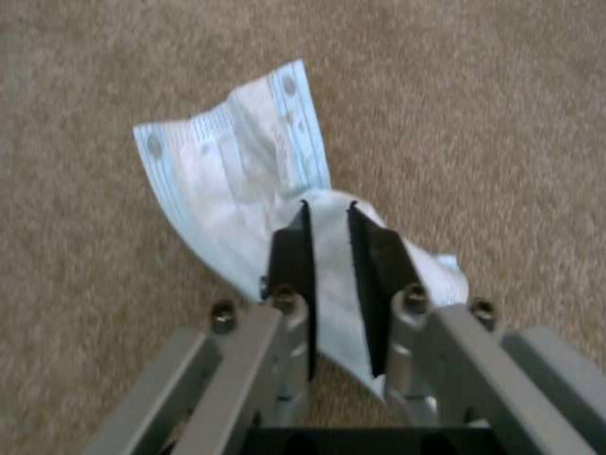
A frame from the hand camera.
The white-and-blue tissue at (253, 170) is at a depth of 13.7 centimeters.
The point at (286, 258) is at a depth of 9.8 centimeters.
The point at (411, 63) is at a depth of 22.6 centimeters.
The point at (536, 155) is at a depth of 20.6 centimeters.
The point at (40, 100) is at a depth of 17.1 centimeters.
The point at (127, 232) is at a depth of 15.2 centimeters.
